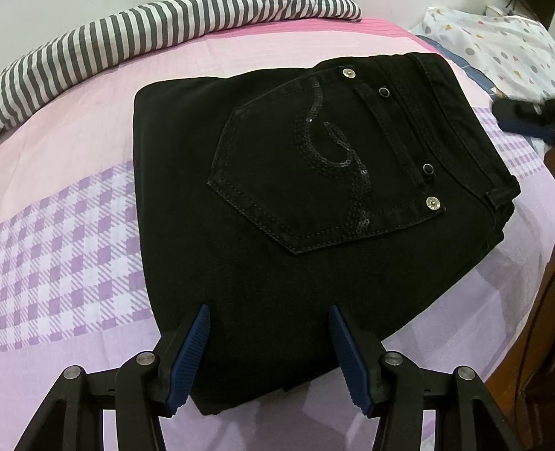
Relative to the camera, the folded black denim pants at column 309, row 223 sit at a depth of 148 millimetres.
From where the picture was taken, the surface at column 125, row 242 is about 162 millimetres away.
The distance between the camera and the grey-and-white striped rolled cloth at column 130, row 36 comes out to 261 millimetres.
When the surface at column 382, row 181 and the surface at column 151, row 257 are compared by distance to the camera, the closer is the surface at column 151, row 257.
